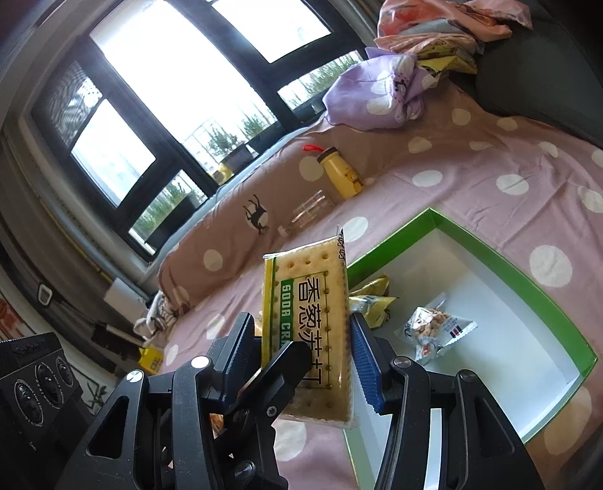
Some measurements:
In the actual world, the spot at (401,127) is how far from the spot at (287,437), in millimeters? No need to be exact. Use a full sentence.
The actual distance between the spot at (401,127) and the spot at (287,437) is close to 733 millimetres.
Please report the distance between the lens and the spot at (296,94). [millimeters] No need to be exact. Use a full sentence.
From where the picture was taken, the spot at (296,94) is about 1111 millimetres away.
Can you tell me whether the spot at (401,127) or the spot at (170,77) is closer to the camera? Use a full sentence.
Of the spot at (401,127) and the spot at (170,77), nearest the camera position is the spot at (401,127).
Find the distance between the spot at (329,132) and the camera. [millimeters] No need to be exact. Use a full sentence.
Looking through the camera, the spot at (329,132) is about 581 millimetres away.
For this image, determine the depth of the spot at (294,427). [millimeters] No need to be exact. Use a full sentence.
From the viewpoint of this photo, the spot at (294,427) is 251 millimetres away.
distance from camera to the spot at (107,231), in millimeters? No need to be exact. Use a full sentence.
In this image, the depth of the spot at (107,231) is roughly 1113 millimetres.
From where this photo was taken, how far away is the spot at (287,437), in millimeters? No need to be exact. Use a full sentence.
The spot at (287,437) has a depth from the camera of 244 millimetres.
